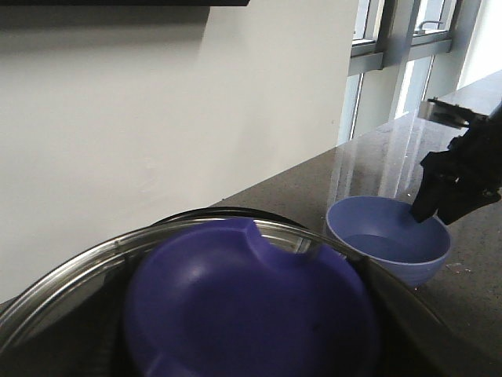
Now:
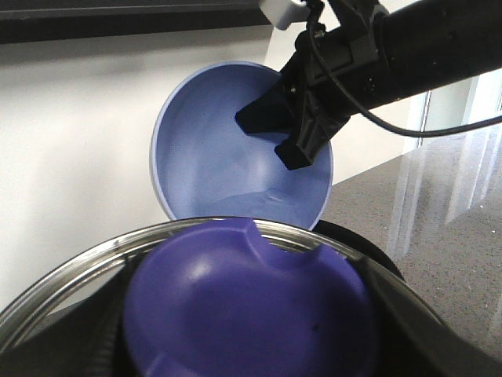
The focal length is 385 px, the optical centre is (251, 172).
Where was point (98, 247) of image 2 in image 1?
moved
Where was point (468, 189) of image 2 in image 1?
[395, 179]
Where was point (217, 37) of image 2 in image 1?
[150, 19]
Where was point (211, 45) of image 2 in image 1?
[143, 28]
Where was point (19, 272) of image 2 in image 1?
out of view
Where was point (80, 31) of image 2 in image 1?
out of view
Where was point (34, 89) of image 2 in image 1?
out of view
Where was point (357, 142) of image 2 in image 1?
[294, 134]
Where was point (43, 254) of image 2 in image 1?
out of view
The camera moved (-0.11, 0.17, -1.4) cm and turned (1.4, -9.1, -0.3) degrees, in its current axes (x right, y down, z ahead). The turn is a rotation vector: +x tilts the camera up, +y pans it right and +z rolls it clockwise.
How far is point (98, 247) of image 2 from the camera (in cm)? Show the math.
Match in image 1: it moved, so can't triangulate
Estimated depth: about 16.3 cm
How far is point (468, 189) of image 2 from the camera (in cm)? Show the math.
Match in image 1: (395, 179)
Lens distortion: small
Without the rotation = (395, 179) rotated by (-1.4, 9.1, 0.3) degrees = (470, 190)
Shift in x = 470 - 468 = 2 px, too small to triangulate
Estimated depth: about 70.2 cm
